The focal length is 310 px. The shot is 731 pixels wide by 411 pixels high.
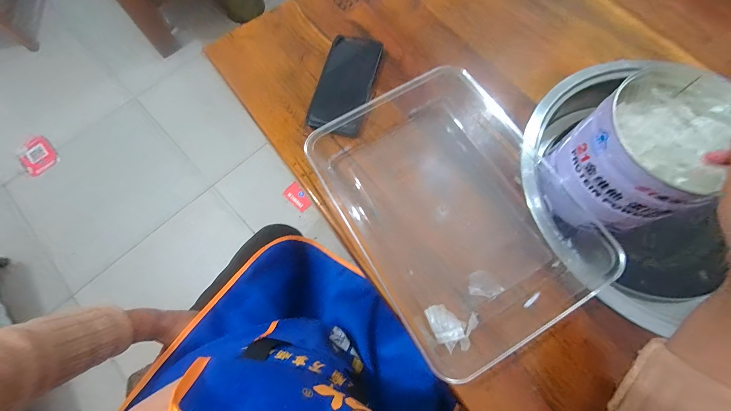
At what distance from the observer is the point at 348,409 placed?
0.258 metres

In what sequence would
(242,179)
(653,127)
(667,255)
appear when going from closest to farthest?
1. (653,127)
2. (667,255)
3. (242,179)

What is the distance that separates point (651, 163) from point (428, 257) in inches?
9.75

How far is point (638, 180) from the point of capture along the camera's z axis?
0.295m

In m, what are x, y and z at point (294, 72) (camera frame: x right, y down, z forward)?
(-0.110, -0.208, 0.485)

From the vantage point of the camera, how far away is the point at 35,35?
68.53 inches

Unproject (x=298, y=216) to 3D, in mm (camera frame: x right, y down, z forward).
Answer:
(-264, 43, 1227)

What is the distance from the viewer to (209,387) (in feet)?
0.745

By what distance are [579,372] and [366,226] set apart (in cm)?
28.3

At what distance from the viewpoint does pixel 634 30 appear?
0.490 meters

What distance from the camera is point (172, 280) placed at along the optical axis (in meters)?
1.307

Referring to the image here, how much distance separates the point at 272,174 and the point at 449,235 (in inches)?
45.84

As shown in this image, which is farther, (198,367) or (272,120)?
(272,120)

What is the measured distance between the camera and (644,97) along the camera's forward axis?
326 mm

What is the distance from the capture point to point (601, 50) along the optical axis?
18.98 inches

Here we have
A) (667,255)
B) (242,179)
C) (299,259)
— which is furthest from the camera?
(242,179)

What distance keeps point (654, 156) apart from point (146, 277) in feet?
5.057

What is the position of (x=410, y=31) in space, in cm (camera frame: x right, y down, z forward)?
(7.3, -28.4, 50.8)

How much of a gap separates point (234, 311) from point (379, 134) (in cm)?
37.5

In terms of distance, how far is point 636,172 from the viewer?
294 millimetres

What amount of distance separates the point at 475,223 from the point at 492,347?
141 millimetres

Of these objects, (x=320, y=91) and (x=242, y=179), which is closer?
(x=320, y=91)
